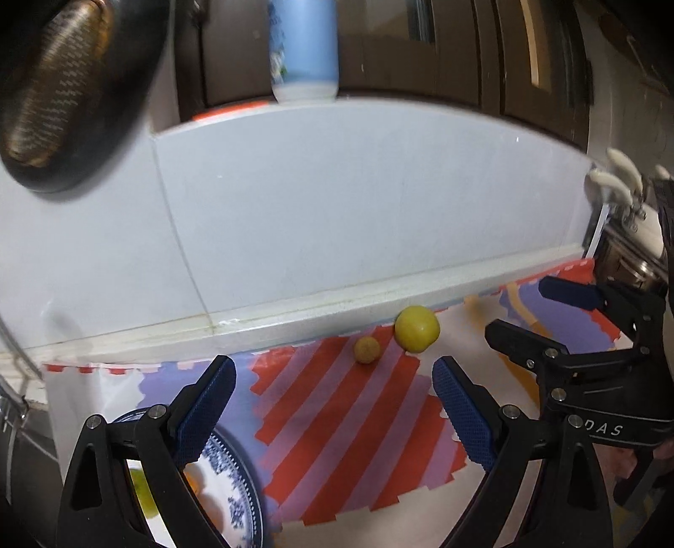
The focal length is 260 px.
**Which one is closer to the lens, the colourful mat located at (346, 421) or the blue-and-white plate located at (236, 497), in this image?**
blue-and-white plate

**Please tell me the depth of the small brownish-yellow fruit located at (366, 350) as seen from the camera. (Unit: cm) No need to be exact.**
26

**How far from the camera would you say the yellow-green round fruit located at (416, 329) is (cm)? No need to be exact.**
25

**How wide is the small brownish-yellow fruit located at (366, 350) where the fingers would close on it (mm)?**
30

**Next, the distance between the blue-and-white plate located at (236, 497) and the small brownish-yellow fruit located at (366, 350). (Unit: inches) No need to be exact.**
7

